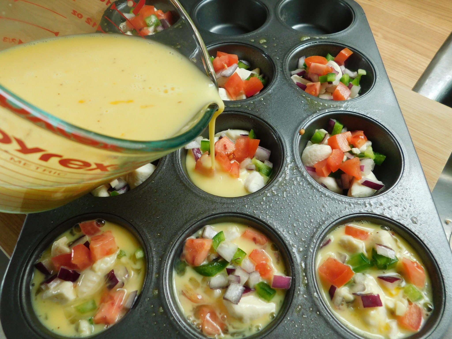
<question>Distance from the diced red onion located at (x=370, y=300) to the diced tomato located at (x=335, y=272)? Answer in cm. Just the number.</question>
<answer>2.2</answer>
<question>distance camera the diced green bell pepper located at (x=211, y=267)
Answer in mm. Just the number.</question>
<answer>235</answer>
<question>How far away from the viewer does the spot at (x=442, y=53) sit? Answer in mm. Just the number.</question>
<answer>361</answer>
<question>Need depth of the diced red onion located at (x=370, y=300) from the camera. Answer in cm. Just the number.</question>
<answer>22.0</answer>
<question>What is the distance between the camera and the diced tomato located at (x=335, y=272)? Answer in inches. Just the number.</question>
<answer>9.1</answer>
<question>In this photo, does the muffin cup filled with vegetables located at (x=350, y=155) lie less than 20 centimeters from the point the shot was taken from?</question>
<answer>No.</answer>
